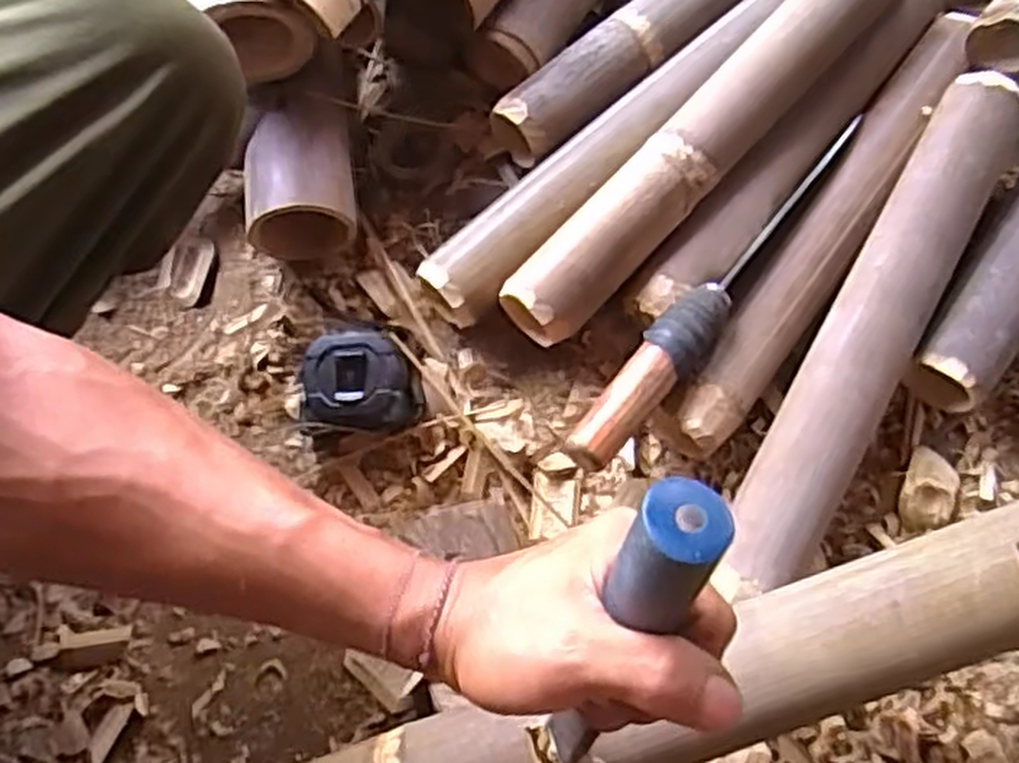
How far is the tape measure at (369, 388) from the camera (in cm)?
56.3
